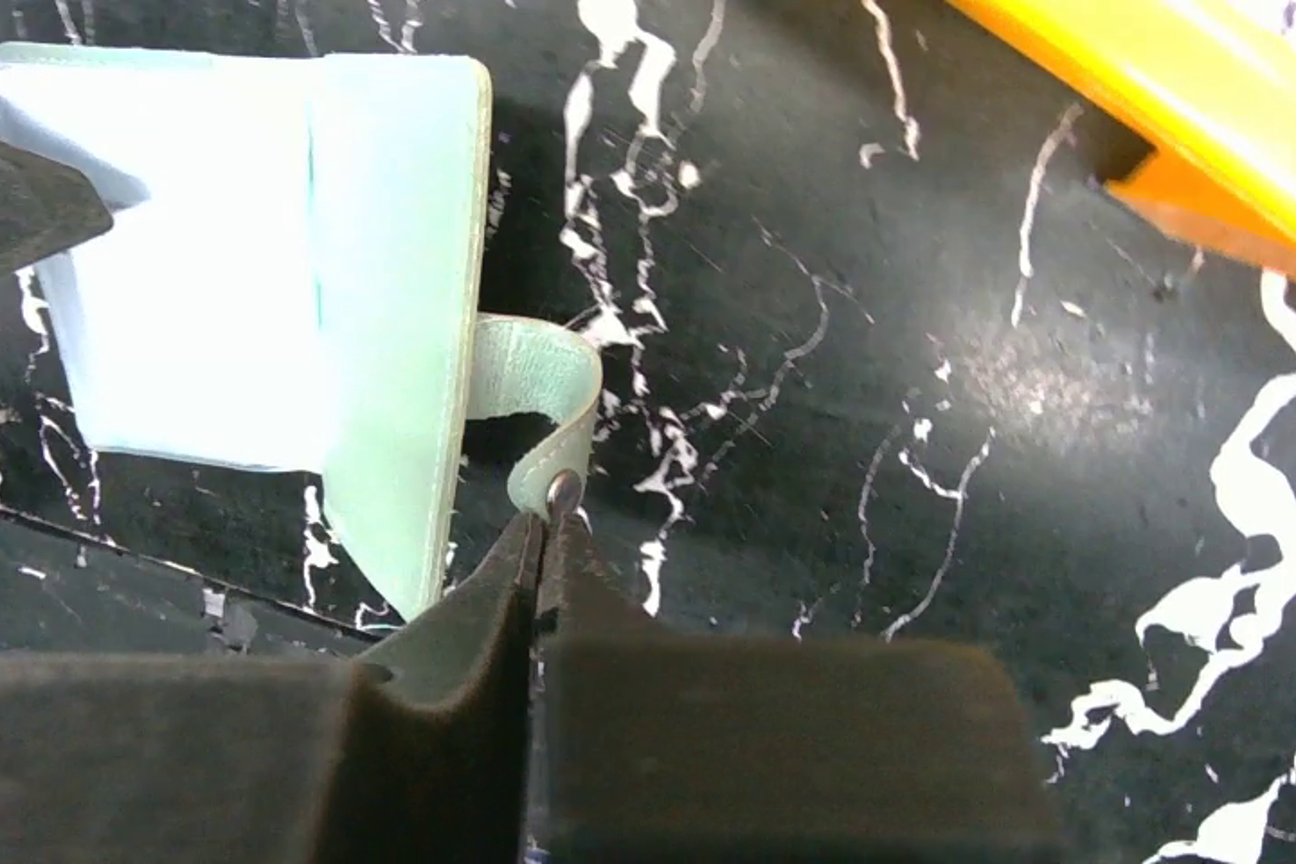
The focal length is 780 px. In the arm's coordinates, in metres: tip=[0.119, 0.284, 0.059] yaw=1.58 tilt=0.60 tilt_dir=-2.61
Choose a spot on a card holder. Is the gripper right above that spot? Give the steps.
Card holder: pixel (279, 342)
Spot straight below the gripper: (611, 450)
Gap right in the image ≈ -0.077 m
Gap up in the image ≈ 0.026 m
Image right, in the arm's axes = (cos(yaw), sin(yaw)) = (cos(1.58), sin(1.58)) = (-0.009, 1.000)
Image up, in the arm's axes = (-sin(yaw), cos(yaw)) = (-1.000, -0.009)
Move = gap right · image right + gap up · image up = -0.077 · (-0.009, 1.000) + 0.026 · (-1.000, -0.009) = (-0.025, -0.077) m
Goal = tip + move = (0.119, 0.284) + (-0.025, -0.077) = (0.094, 0.207) m
Distance to move = √((-0.025)² + (-0.077)²) = 0.081 m
Lined up (within 0.02 m)? 0.081 ≥ 0.02, so no
